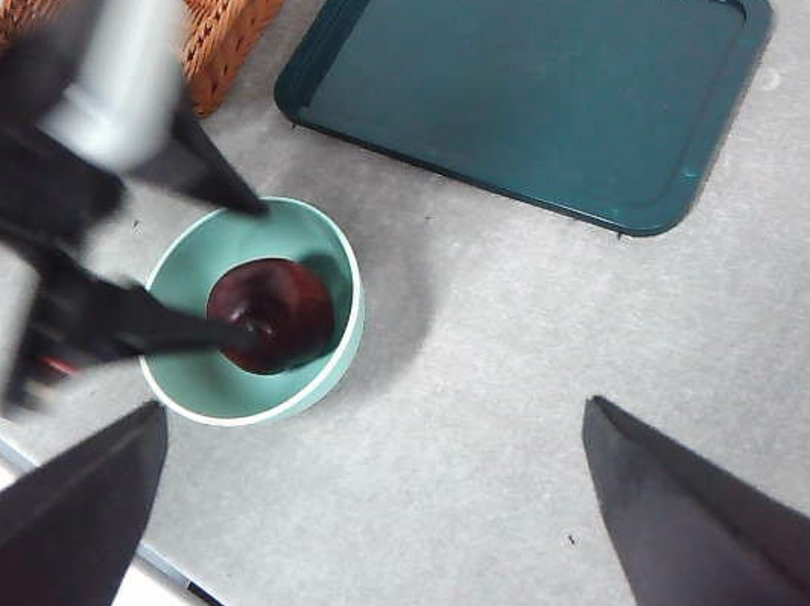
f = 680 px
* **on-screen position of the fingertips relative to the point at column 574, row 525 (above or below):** Above.
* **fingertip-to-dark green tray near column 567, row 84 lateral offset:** Right by 4.3 inches.
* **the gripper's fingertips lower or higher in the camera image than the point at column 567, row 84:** Lower.
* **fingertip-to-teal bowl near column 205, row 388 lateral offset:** Left by 3.4 inches.
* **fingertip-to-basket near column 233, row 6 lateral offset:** Left by 3.4 inches.
